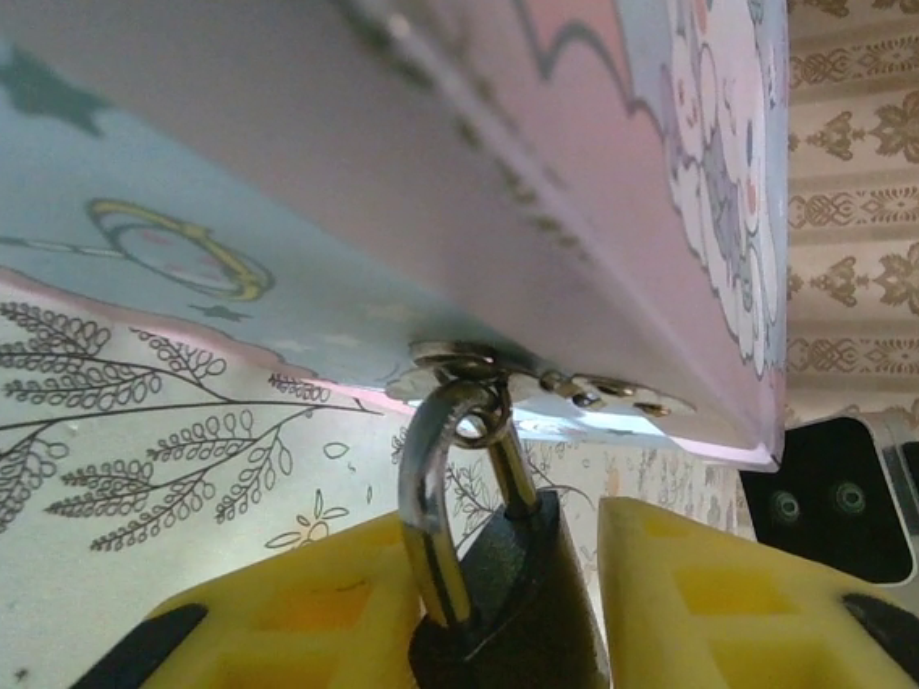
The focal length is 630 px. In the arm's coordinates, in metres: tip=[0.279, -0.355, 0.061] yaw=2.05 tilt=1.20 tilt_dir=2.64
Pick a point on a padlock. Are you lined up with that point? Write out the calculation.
Padlock: at (523, 584)
Spot straight below the gripper: (304, 507)
Error right in the picture ≈ -0.022 m, after correcting for the viewing angle (in raw pixels, the point is right of the landing spot)
Error up in the picture ≈ 0.001 m
Picture right, in the arm's axes = (cos(yaw), sin(yaw)) = (cos(2.05), sin(2.05)) = (-0.461, 0.887)
Picture up, in the arm's axes = (-sin(yaw), cos(yaw)) = (-0.887, -0.461)
Move = error right * picture right + error up * picture up = -0.022 * (-0.461, 0.887) + 0.001 * (-0.887, -0.461) = (0.009, -0.020) m
Goal = tip + move = (0.279, -0.355) + (0.009, -0.020) = (0.288, -0.375) m
Length of the move = sqrt(0.009^2 + (-0.020)^2) = 0.022 m
Lined up (within 0.02 m)? 0.022 >= 0.02, so no
